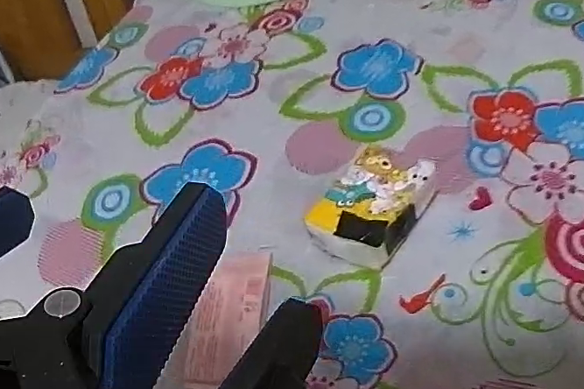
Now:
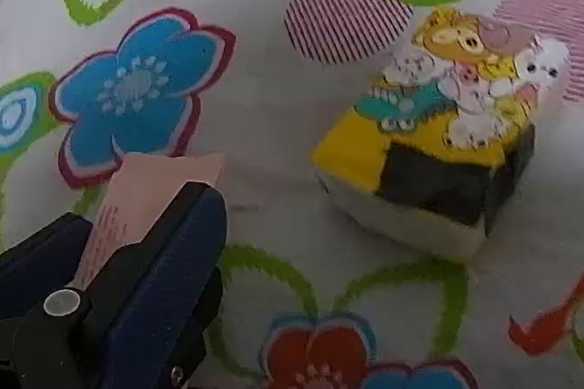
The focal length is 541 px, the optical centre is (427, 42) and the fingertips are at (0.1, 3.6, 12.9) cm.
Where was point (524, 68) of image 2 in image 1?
[411, 176]
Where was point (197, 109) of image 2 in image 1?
[238, 198]
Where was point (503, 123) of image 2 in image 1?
[396, 202]
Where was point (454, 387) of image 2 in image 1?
[372, 326]
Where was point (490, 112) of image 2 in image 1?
[391, 197]
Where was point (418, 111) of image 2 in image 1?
[356, 197]
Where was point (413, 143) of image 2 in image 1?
[352, 212]
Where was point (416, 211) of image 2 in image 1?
[353, 243]
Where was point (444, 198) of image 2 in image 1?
[366, 237]
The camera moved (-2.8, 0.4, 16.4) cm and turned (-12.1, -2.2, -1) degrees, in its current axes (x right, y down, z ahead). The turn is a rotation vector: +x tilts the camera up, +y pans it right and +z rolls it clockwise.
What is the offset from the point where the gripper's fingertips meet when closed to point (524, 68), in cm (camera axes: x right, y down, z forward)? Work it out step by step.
In image 1: (411, 176)
Lens distortion: small
With the camera's turn undone = (411, 176) rotated by (12.1, 2.2, 1) degrees = (431, 59)
Parallax in x = 431 - 524 = -93 px
Pixels from centre = 431 - 427 = 4 px
Depth = (focal length · move right - pixels from centre · move ahead) / parallax = (541 · (-2.8) - 4 · 16.4) / (-93) = (-1514.8 - 65.6) / (-93) = -1580.4 / (-93) = 17.0 cm
Right of the camera = (x - centre x) · depth / focal length = (524 - 427) · 17.0 / 541 = 3.0 cm
Down from the camera = (y - centre y) · depth / focal length = (68 - 42) · 17.0 / 541 = 0.8 cm
Offset = (right, down, depth) - fingertips = (3.0, 0.8, 17.0) - (0.1, 3.6, 12.9) = (2.9, -2.8, 4.1) cm
Would the fingertips close on that exact spot? no
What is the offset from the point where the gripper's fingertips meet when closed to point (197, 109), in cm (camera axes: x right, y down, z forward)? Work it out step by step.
In image 1: (238, 198)
Lens distortion: too large to triangulate
Estimated depth ≈ 18.7 cm
Right of the camera ≈ -8.5 cm
Down from the camera ≈ 2.5 cm
Offset = (right, down, depth) - fingertips = (-8.5, 2.5, 18.7) - (0.1, 3.6, 12.9) = (-8.6, -1.1, 5.8) cm
Would the fingertips close on that exact spot? no
